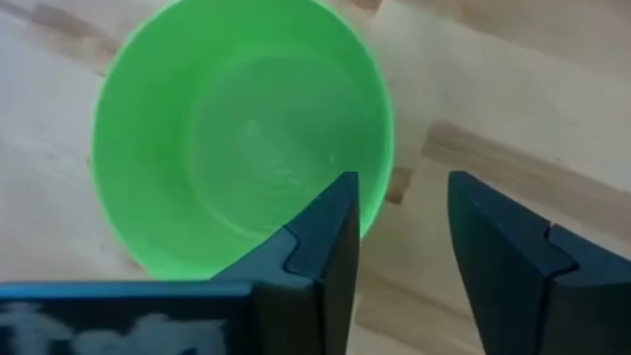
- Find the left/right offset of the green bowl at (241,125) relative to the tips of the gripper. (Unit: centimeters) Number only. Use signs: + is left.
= +7.3
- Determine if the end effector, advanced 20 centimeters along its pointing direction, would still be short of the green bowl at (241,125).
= no
